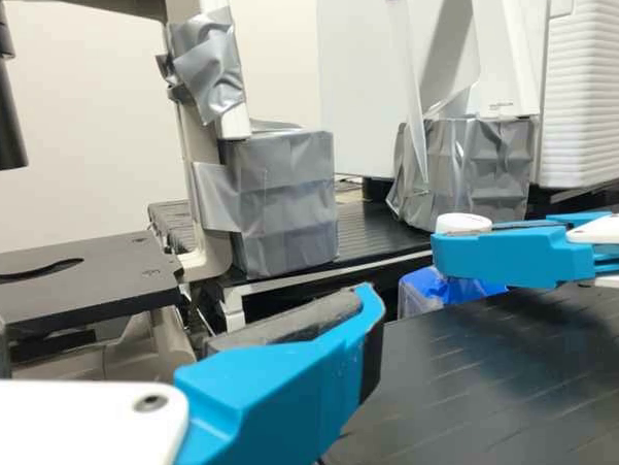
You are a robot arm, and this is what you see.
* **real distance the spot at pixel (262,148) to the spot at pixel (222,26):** 88 mm
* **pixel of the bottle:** (439,291)
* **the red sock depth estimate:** not in frame
